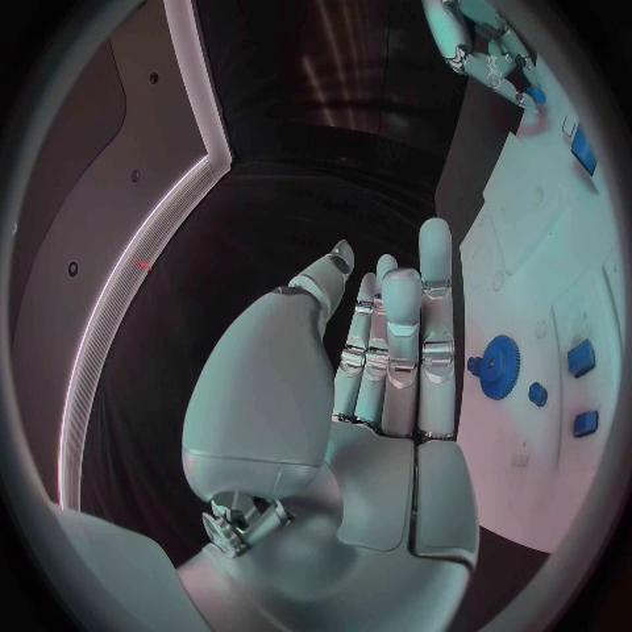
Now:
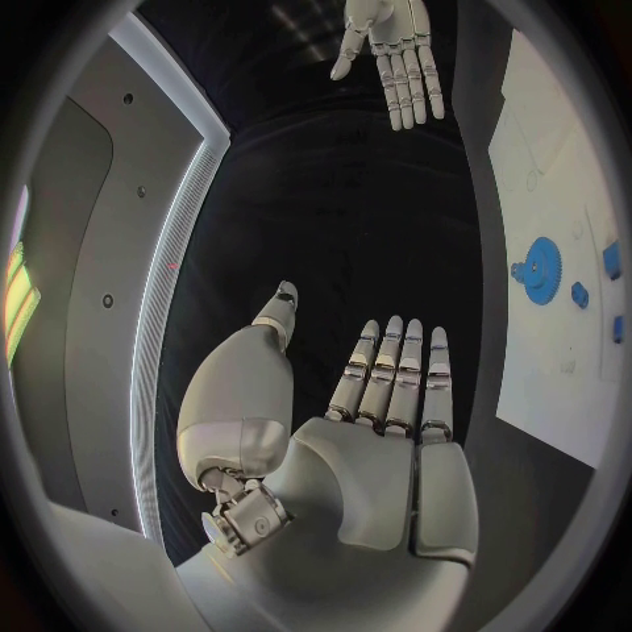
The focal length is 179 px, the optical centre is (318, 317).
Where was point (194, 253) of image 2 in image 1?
[167, 261]
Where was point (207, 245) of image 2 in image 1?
[181, 259]
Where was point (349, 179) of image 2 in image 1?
[329, 244]
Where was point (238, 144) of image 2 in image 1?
[237, 173]
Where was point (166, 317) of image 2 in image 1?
[124, 313]
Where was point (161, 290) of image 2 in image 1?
[126, 283]
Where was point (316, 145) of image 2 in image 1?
[306, 202]
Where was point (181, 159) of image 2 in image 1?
[181, 163]
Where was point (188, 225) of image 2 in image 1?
[169, 231]
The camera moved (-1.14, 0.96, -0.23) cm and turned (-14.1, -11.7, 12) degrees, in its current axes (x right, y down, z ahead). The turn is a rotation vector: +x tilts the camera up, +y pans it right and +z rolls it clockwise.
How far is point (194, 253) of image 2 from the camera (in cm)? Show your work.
Same point in image 1: (167, 261)
Lens distortion: too large to triangulate
Depth ≈ 99.7 cm
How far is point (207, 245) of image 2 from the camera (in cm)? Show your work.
Same point in image 1: (181, 259)
Lens distortion: too large to triangulate
Depth ≈ 95.1 cm
